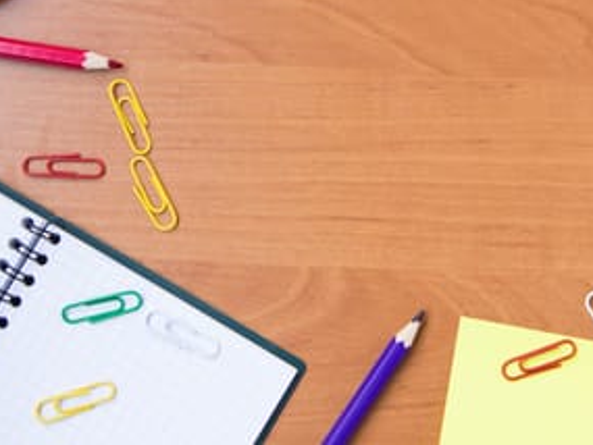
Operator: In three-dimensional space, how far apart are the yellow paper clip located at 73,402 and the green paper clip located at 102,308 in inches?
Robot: My estimate is 1.3 in.
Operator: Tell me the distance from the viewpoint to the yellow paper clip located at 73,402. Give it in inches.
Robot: Roughly 22.1 in from the viewpoint.
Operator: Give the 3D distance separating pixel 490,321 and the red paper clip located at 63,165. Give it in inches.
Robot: Roughly 6.3 in.
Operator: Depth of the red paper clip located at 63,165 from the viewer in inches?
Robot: Its depth is about 22.3 in.
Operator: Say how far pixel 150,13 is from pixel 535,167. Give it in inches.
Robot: About 5.8 in.
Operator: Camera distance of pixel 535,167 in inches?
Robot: It's roughly 22.2 in from the lens.
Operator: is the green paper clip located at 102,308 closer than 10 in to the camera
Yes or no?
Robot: No.
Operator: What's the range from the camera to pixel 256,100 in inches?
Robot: It's roughly 22.3 in from the lens.
